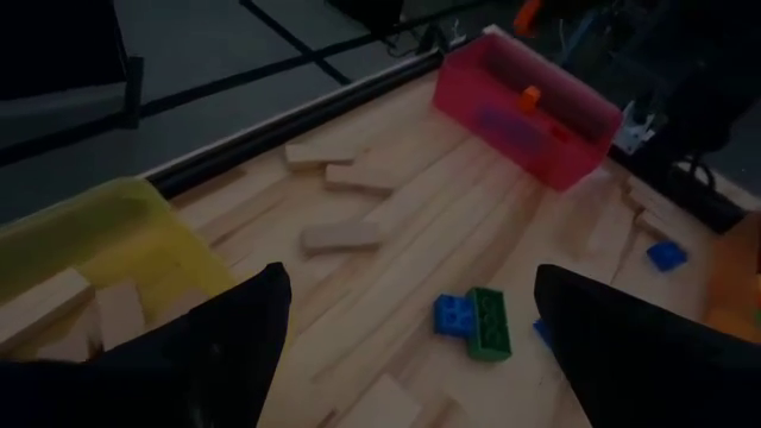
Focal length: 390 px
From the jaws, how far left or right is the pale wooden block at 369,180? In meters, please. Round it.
0.03 meters left, more or less.

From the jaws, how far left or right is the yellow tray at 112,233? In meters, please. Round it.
0.23 meters left, more or less.

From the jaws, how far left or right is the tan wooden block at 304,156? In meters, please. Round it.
0.10 meters left, more or less.

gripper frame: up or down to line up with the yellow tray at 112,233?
Move the gripper down.

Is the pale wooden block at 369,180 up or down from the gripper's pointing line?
Go down.

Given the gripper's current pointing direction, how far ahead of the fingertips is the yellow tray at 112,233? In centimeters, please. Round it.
The yellow tray at 112,233: 19 centimeters.

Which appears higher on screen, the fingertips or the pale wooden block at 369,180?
In the photo, the pale wooden block at 369,180 appears higher than the fingertips.

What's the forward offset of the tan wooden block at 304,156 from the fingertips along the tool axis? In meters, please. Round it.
It's 0.33 meters.

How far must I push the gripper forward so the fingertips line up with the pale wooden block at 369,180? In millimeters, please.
Estimated 325 millimeters.

